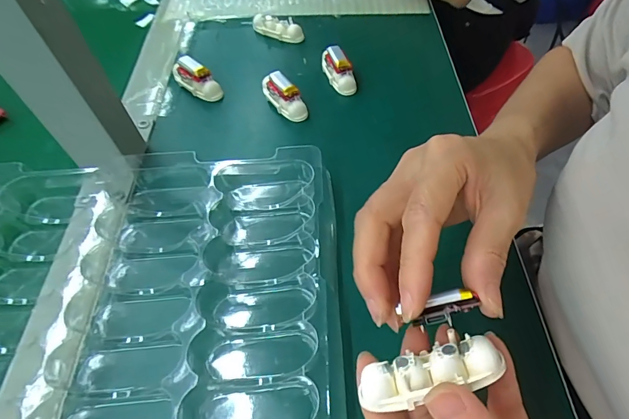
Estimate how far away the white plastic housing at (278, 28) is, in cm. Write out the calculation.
Edge pixels: (252, 24), (303, 32)
True size: about 5.9 cm
Size in the image = sqrt((303 - 252)^2 + (32 - 24)^2) = 52 px
Focal length: about 390 px
Distance = focal length * true size / size in the image = 390 * 5.9 / 52 = 44.2 cm
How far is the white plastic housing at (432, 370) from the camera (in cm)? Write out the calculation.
Edge pixels: (357, 392), (498, 350)
True size: about 6.5 cm
Size in the image = sqrt((498 - 357)^2 + (392 - 350)^2) = 147 px
Distance = focal length * true size / size in the image = 390 * 6.5 / 147 = 17.2 cm
